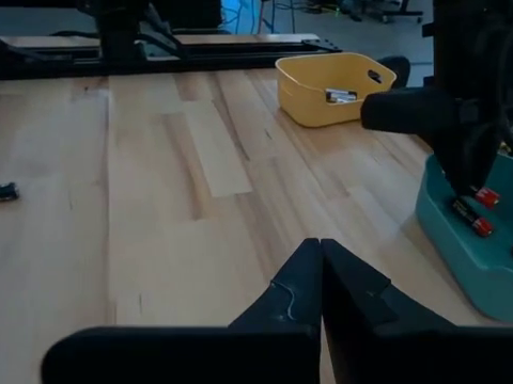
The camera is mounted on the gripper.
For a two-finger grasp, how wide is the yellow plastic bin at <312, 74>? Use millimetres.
About 160 mm across.
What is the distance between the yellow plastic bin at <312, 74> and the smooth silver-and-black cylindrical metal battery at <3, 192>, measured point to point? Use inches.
About 15.7 in.
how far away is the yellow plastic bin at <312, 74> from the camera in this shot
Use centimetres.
It's roughly 51.3 cm from the lens.
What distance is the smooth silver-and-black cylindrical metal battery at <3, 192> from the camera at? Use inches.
Maybe 11.9 in.
